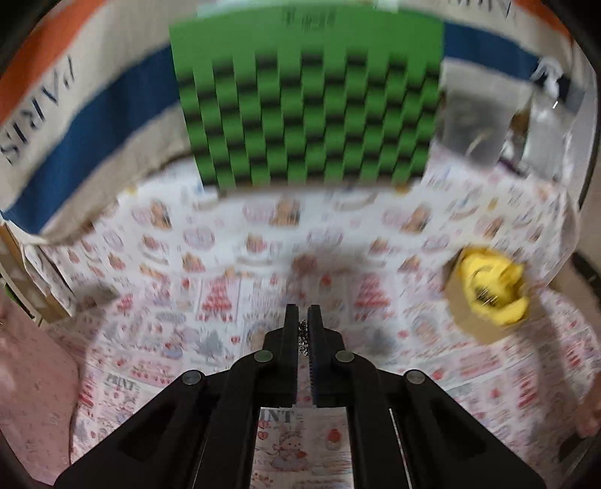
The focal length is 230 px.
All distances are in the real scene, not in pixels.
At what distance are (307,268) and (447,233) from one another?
0.561ft

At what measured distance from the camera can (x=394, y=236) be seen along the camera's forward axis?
0.230 meters

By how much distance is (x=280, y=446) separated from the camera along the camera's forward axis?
136 millimetres

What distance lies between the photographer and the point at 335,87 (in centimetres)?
11.4

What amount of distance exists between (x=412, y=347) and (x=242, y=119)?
0.811 ft

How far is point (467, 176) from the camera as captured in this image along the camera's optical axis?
0.587 ft

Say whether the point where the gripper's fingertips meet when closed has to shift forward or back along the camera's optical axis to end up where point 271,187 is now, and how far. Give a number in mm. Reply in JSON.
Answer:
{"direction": "forward", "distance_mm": 60}

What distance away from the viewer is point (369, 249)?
244 mm

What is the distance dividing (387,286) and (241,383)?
0.738 ft

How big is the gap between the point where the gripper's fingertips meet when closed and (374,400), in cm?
8.3

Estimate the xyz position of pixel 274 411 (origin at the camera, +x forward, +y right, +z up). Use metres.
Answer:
(0.160, -0.021, -0.136)

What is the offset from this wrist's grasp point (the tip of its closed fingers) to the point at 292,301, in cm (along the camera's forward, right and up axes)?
(11.6, -0.7, -2.0)

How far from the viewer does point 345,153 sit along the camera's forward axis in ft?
0.483

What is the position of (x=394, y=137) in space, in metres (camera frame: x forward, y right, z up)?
(0.137, 0.066, 0.079)

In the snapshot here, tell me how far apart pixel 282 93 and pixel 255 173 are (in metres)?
0.062

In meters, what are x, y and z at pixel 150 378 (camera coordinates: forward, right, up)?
(0.180, -0.159, -0.136)

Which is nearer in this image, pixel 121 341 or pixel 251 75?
pixel 251 75

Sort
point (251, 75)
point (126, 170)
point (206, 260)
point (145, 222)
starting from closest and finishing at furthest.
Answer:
point (251, 75), point (126, 170), point (145, 222), point (206, 260)

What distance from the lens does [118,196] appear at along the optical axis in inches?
7.38

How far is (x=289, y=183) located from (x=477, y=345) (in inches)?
10.37

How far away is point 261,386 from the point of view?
6.5 centimetres

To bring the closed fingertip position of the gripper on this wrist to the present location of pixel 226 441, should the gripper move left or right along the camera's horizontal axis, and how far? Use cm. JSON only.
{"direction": "left", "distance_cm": 1.6}

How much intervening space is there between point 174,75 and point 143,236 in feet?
0.585

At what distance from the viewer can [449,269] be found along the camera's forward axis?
0.865 ft

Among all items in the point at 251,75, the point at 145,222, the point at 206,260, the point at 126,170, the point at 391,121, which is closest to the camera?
the point at 251,75

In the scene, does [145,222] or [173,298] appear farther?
[173,298]
